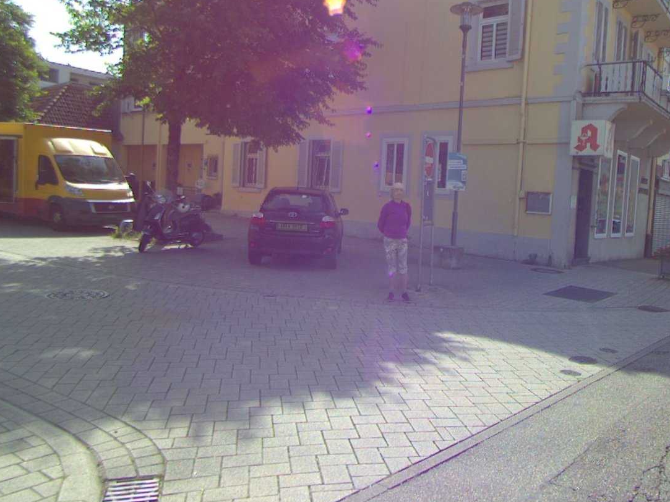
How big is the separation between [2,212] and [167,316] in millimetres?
13166

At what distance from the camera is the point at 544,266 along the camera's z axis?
13.9 metres

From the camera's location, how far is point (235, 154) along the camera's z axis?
77.9ft

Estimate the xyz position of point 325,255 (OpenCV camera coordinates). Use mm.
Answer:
(-168, 73, 11974)

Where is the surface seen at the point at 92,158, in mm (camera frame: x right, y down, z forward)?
(-7101, -2646, 18503)

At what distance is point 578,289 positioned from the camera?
11098 millimetres

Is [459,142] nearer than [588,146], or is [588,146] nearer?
[588,146]

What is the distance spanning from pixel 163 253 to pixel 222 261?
1.50m

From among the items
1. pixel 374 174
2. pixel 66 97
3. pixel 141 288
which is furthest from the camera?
pixel 66 97

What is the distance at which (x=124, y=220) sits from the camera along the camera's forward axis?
16.1 m

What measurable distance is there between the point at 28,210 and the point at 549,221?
45.7 feet

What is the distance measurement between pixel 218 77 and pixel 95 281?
5.79 m

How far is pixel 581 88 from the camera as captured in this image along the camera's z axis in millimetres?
14657

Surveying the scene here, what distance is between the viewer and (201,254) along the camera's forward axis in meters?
12.9

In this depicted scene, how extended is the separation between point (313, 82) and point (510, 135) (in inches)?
209

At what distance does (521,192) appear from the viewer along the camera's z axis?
15.2m

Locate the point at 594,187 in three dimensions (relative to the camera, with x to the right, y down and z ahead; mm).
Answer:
(7055, -1674, 15955)

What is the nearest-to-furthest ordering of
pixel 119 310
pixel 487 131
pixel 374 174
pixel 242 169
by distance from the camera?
pixel 119 310 → pixel 487 131 → pixel 374 174 → pixel 242 169

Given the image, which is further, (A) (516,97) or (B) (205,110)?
(A) (516,97)

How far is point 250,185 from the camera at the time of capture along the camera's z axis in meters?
23.1

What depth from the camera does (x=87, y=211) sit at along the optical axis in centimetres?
1637

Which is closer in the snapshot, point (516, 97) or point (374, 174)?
point (516, 97)

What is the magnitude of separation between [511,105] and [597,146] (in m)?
2.64
